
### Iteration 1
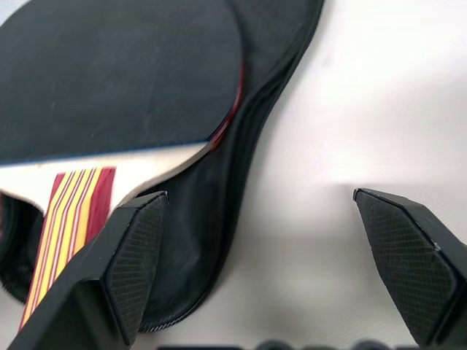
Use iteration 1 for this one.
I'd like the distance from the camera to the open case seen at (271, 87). 13.3 centimeters, roughly.

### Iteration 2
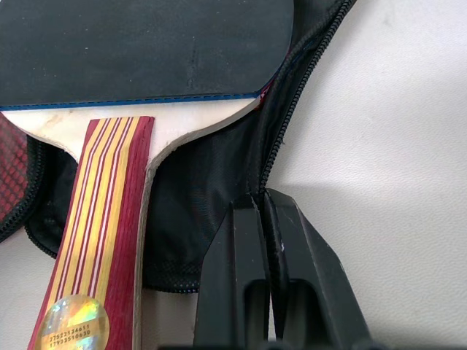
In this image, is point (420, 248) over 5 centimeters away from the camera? Yes.
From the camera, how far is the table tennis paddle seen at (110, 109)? It's roughly 11.5 centimeters from the lens.
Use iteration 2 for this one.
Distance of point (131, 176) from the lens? Its depth is about 9.7 centimeters.
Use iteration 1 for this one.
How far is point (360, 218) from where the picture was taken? Somewhere near 11.0 centimeters.
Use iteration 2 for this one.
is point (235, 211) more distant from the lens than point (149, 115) No.
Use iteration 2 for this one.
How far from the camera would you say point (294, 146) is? About 11.9 centimeters.
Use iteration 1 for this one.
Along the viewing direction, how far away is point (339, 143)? I'd say 12.6 centimeters.
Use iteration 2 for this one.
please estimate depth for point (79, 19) It's about 13.9 centimeters away.
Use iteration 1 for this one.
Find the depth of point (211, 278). Looks like 11.1 centimeters.
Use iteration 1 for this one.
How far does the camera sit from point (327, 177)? I'd say 12.0 centimeters.
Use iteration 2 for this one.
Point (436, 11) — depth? It's about 12.8 centimeters away.
